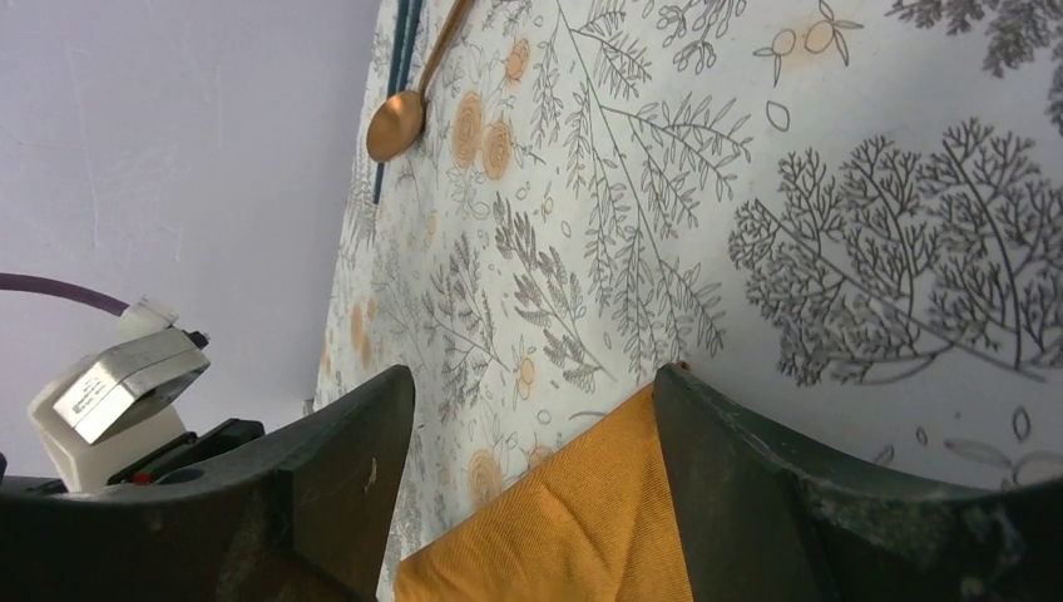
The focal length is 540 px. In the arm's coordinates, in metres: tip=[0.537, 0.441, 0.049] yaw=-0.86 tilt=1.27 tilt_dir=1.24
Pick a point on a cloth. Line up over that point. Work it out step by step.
Cloth: pixel (573, 538)
Where the gripper would land: (634, 371)
Gap right in the image ≈ -0.032 m
Gap up in the image ≈ -0.059 m
Image right, in the arm's axes = (cos(yaw), sin(yaw)) = (cos(-0.86), sin(-0.86)) = (0.652, -0.758)
Image up, in the arm's axes = (-sin(yaw), cos(yaw)) = (0.758, 0.652)
Move = gap right × image right + gap up × image up = -0.032 × (0.652, -0.758) + (-0.059) × (0.758, 0.652) = (-0.066, -0.014) m
Goal = tip + move = (0.537, 0.441) + (-0.066, -0.014) = (0.471, 0.427) m
Distance to move = √((-0.066)² + (-0.014)²) = 0.067 m
Lined up to begin with (within 0.02 m)? 0.067 ≥ 0.02, so no
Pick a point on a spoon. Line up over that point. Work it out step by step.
Spoon: pixel (396, 124)
Where the gripper would land: (634, 371)
Gap right in the image ≈ -0.202 m
Gap up in the image ≈ 0.154 m
Image right, in the arm's axes = (cos(yaw), sin(yaw)) = (cos(-0.86), sin(-0.86)) = (0.652, -0.758)
Image up, in the arm's axes = (-sin(yaw), cos(yaw)) = (0.758, 0.652)
Move = gap right × image right + gap up × image up = -0.202 × (0.652, -0.758) + 0.154 × (0.758, 0.652) = (-0.015, 0.254) m
Goal = tip + move = (0.537, 0.441) + (-0.015, 0.254) = (0.522, 0.695) m
Distance to move = √((-0.015)² + 0.254²) = 0.254 m
Lined up to begin with (within 0.02 m)? 0.254 ≥ 0.02, so no
